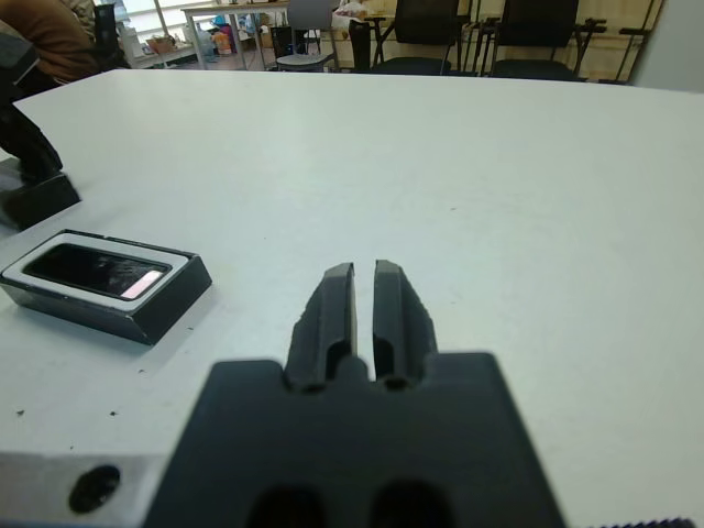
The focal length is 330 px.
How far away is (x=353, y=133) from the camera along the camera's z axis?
380mm

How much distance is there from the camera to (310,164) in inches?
12.55

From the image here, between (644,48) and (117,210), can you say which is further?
(644,48)

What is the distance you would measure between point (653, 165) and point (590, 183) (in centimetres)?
8.1

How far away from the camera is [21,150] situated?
246mm

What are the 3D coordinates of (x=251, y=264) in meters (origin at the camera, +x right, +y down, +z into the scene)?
(-0.071, -0.011, 0.207)

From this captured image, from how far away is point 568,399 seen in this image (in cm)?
13.3

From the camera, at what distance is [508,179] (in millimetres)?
278

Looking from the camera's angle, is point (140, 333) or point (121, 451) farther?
point (140, 333)

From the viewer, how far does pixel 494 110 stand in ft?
1.376

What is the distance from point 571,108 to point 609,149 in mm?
137

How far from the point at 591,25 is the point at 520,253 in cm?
257.9

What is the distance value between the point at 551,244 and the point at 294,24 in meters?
2.937

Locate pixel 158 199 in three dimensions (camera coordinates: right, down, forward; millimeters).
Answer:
(-174, -71, 277)

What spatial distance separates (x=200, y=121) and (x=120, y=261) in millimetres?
340

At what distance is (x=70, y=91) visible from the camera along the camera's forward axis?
0.646 meters

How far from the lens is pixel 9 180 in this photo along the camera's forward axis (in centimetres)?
26.1

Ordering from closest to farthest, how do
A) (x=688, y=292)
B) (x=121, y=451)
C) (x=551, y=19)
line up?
1. (x=121, y=451)
2. (x=688, y=292)
3. (x=551, y=19)

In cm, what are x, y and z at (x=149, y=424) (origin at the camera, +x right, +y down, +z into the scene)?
(-8.7, 5.8, 13.3)

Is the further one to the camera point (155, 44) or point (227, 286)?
point (155, 44)

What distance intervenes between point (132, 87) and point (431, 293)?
77.0cm

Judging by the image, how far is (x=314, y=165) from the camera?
0.316 m

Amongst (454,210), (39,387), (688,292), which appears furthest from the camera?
(454,210)
